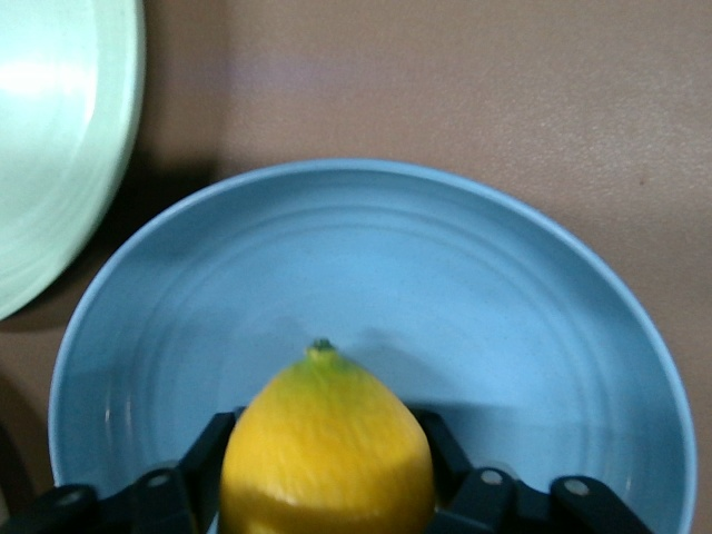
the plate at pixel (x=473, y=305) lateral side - Right.
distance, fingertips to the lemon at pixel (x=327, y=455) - 66 mm.
